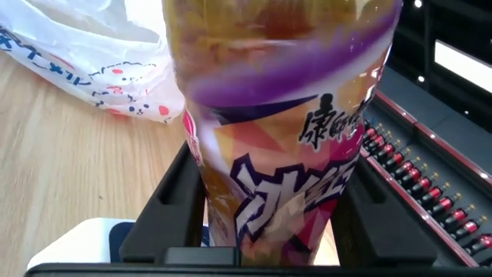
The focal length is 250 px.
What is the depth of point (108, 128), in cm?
28.3
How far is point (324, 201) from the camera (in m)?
0.082
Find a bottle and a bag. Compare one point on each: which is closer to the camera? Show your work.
Bottle: at (460, 212), depth ~ 138.0 cm
Bag: at (89, 42), depth ~ 24.2 cm
Compare the depths: 24.2 < 138.0
Answer: bag
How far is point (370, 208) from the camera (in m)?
0.076
